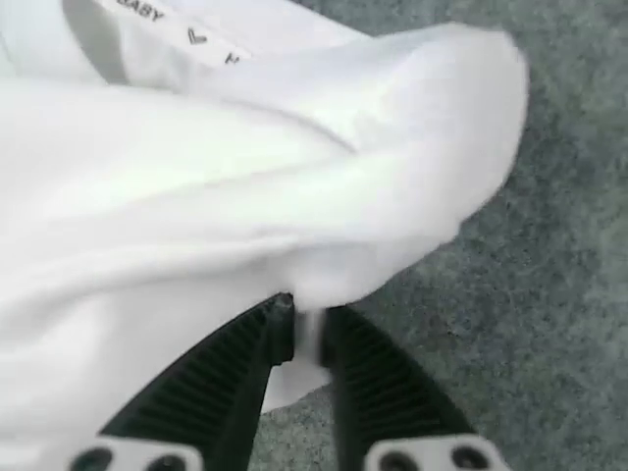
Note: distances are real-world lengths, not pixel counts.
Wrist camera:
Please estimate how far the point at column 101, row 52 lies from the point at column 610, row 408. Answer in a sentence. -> The vector from the point at column 101, row 52 to the point at column 610, row 408 has a length of 221 mm.
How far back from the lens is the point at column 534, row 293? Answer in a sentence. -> Looking through the camera, the point at column 534, row 293 is about 159 mm away.
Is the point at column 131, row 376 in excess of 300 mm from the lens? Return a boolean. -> false
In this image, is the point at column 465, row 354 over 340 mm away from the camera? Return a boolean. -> false
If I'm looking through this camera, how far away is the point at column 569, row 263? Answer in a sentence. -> The distance between the camera and the point at column 569, row 263 comes out to 158 mm.
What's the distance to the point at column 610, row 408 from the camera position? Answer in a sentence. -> Measured from the camera, the point at column 610, row 408 is 166 mm away.
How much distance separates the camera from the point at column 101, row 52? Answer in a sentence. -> The distance between the lens and the point at column 101, row 52 is 146 mm.
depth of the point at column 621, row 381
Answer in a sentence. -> The depth of the point at column 621, row 381 is 165 mm.
